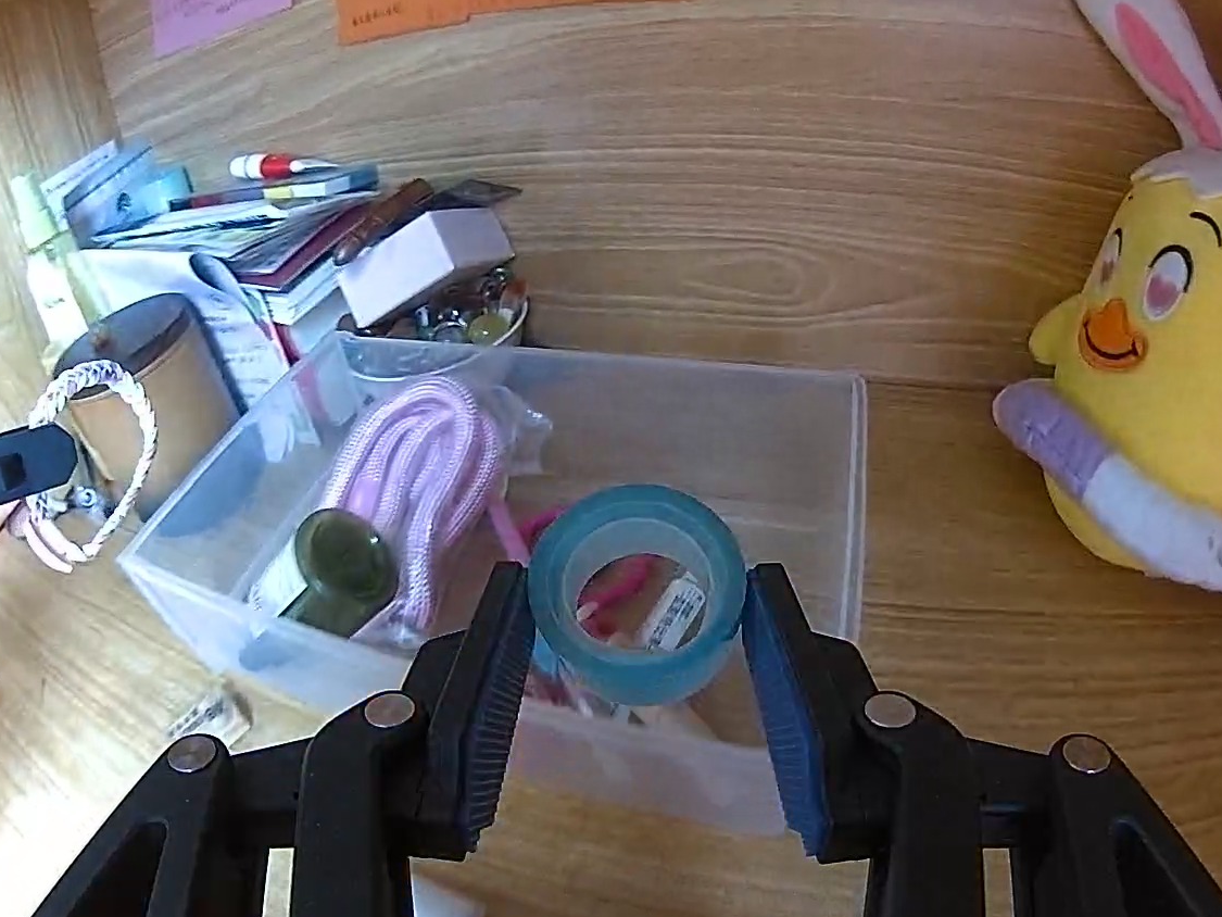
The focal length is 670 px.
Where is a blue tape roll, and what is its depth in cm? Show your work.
Location: (642, 519)
Edge pixels: (564, 513), (720, 669)
Size in pixels = √((720 - 564)² + (669 - 513)²) = 221 px
Real size ≈ 4.0 cm
Distance from the camera = focal length · real size / size in pixels = 670 · 4.0 / 221 = 12.1 cm
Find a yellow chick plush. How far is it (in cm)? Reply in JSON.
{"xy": [1185, 426], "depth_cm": 17.5}
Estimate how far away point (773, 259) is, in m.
0.35
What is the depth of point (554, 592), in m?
0.12
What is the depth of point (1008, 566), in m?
0.26
